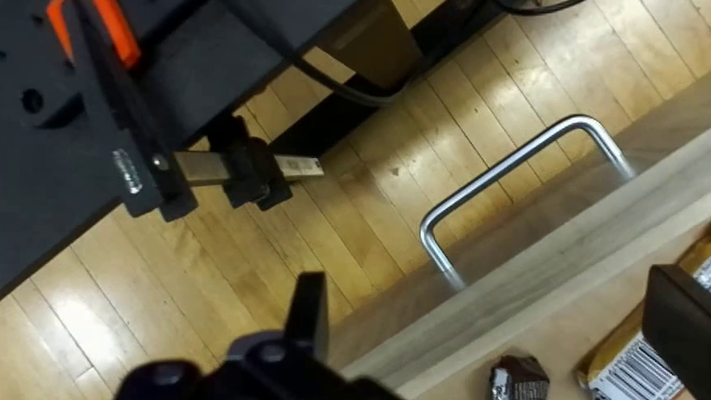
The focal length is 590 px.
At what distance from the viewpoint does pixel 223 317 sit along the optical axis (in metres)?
1.131

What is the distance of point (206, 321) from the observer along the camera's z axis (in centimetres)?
113.8

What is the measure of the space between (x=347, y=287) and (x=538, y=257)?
85.4 centimetres

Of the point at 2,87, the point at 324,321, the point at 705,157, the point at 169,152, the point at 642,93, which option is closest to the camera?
the point at 324,321

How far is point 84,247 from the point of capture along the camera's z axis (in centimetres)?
118.0

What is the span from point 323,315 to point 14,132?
0.760 ft

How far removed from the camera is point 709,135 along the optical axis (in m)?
0.225

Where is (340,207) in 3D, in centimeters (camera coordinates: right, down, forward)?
(-2.7, 1.4, 107.1)

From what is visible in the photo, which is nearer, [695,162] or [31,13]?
[695,162]

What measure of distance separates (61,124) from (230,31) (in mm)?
94

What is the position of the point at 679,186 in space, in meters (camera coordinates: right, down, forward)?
(0.126, -0.005, 0.228)

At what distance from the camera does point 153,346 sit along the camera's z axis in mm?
1166

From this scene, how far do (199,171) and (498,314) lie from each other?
16.0 cm

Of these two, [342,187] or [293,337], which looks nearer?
[293,337]

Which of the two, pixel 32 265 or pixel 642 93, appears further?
pixel 642 93

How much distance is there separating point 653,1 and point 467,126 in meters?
0.348

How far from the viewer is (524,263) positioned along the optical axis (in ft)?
0.789

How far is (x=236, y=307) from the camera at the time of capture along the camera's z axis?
112.3 cm

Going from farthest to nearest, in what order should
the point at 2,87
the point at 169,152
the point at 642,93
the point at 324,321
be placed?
the point at 642,93, the point at 2,87, the point at 169,152, the point at 324,321

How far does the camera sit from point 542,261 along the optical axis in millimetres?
239

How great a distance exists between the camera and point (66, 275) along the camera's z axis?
119.3cm

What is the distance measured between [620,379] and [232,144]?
25.5 centimetres

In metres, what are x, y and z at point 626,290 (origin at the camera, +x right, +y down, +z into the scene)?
(0.152, 0.051, 0.327)
